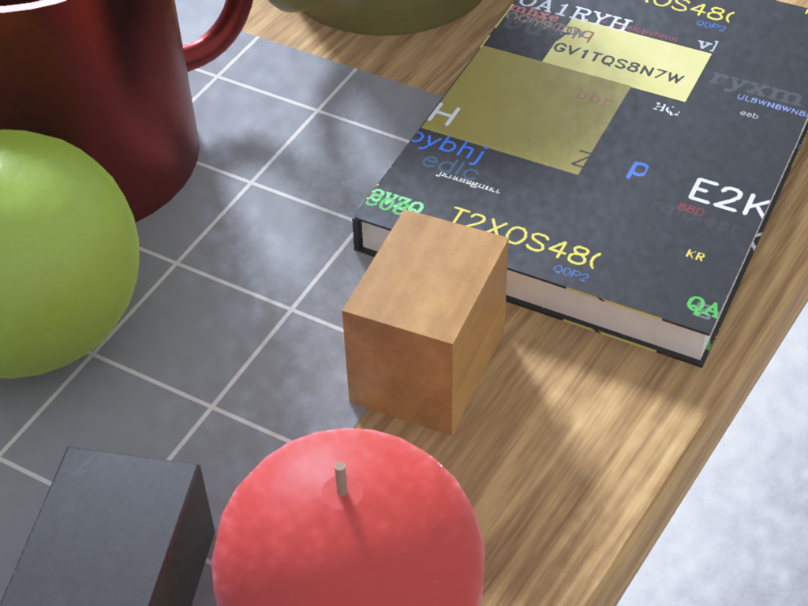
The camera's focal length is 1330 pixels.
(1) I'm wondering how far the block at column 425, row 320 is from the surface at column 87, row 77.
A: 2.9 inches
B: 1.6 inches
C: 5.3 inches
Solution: C
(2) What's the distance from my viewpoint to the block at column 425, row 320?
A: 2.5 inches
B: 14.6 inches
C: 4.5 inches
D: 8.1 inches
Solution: B
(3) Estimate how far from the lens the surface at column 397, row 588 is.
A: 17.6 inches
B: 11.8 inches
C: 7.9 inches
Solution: B
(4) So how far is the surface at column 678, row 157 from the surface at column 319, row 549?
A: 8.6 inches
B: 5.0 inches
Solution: A
